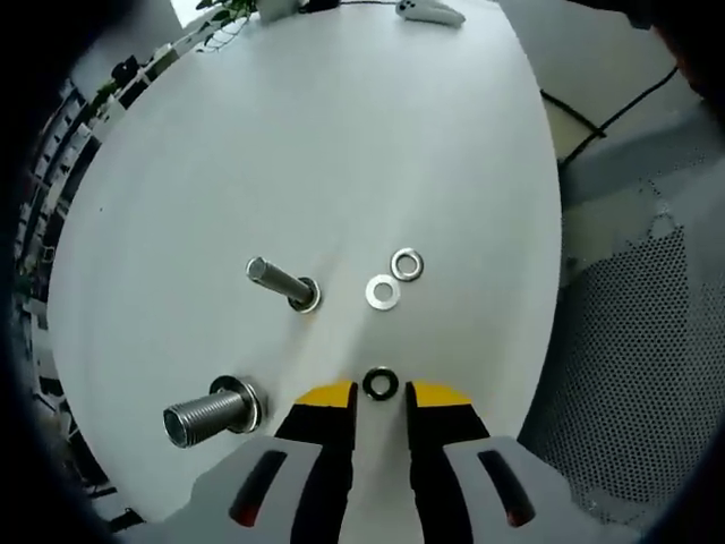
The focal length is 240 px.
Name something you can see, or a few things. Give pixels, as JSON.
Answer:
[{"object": "black cable", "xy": [598, 130]}]

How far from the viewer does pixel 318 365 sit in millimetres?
130

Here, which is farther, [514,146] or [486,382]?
[514,146]

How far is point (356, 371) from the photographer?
0.424 feet

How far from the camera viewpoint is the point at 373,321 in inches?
5.34

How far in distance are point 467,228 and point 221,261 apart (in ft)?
0.56

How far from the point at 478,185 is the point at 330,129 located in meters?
0.13

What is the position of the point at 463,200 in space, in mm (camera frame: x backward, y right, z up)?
(-152, 60, 53)

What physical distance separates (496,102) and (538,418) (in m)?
0.29

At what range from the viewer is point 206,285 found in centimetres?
14.3

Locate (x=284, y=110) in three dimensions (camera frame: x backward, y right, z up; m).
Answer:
(-0.182, -0.090, 0.164)

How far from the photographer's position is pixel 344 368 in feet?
0.42

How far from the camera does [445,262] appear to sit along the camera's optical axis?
14.2 centimetres

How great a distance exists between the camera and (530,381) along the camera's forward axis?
0.403 ft

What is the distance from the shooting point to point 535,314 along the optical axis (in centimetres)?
13.3

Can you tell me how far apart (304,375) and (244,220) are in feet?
0.38
